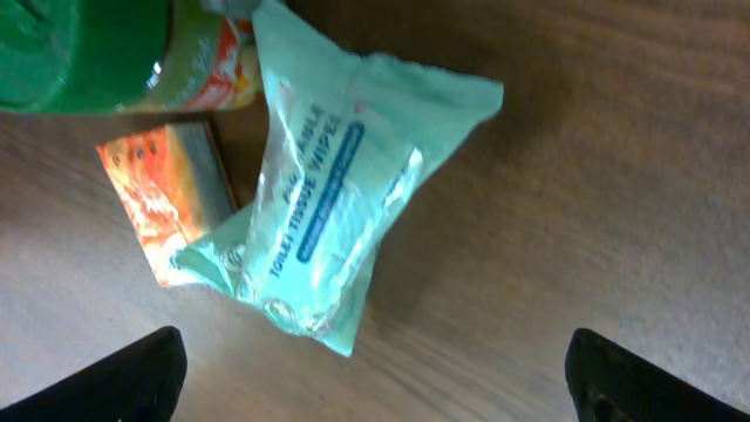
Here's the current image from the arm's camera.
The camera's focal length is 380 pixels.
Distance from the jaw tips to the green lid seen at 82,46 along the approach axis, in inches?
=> I'd say 0.9 in.
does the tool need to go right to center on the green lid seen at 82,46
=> no
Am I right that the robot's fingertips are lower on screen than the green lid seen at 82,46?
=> Yes.
